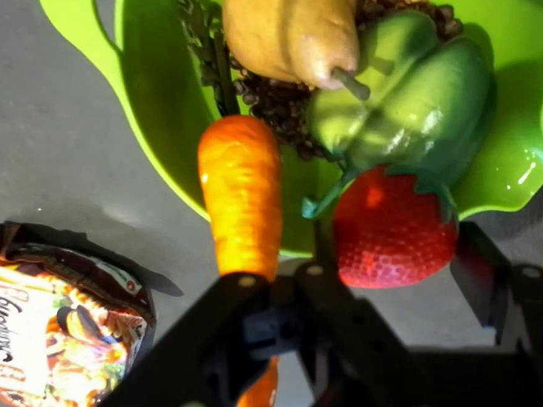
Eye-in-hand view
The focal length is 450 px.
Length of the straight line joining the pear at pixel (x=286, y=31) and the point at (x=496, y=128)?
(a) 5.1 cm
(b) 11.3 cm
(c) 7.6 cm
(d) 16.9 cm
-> b
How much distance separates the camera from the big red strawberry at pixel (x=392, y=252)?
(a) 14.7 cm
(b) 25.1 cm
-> a
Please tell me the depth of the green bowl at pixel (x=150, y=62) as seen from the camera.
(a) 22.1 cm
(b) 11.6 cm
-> a
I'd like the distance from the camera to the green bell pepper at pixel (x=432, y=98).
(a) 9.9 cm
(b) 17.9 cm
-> b
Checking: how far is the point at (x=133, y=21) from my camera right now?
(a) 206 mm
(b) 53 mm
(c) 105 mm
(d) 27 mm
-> a
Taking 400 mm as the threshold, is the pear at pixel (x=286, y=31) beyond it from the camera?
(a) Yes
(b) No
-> b
